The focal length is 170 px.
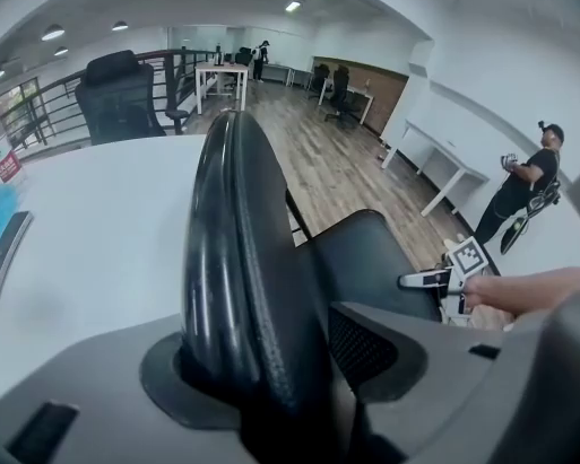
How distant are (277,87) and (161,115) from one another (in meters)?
4.716

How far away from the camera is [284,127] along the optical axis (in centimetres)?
239.3

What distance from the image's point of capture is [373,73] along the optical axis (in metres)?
2.826

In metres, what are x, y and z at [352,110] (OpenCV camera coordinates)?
(1.279, -2.448, 2.869)

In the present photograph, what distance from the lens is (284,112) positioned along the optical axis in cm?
292.4

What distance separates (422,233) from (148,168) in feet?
6.813

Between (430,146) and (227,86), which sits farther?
(227,86)

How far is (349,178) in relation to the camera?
5.930 feet

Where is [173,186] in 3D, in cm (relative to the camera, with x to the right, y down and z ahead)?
(-18.4, -7.0, 23.2)

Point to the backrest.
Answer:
(239, 246)

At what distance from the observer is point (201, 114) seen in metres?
2.211

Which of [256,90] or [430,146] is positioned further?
[256,90]

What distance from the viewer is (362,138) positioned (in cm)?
291.3

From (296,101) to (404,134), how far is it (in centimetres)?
332.7

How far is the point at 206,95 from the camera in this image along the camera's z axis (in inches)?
112.67

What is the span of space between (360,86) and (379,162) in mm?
2804

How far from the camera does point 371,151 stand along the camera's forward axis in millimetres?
2541

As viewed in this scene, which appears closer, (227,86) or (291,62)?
(227,86)
